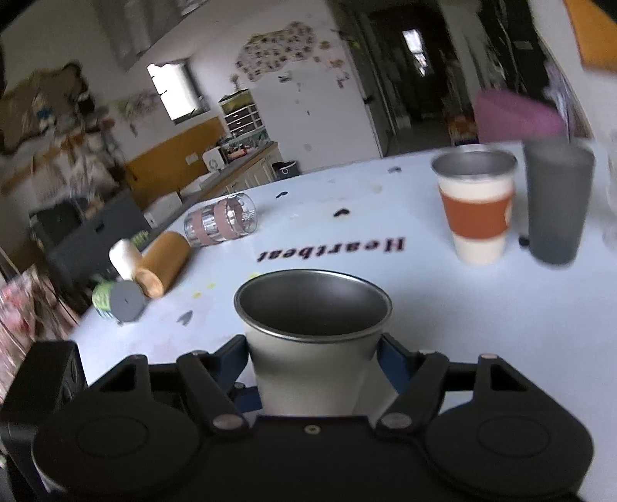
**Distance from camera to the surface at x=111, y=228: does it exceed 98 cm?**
Yes

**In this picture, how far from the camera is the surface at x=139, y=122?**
In camera coordinates, the surface at x=139, y=122 has a depth of 193.7 cm.

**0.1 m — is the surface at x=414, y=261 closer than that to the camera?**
No

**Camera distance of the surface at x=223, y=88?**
From the lens, the surface at x=223, y=88 is about 256.2 cm away.

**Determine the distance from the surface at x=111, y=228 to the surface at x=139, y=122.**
Taking depth into account, the surface at x=111, y=228 and the surface at x=139, y=122 are 116.4 cm apart.

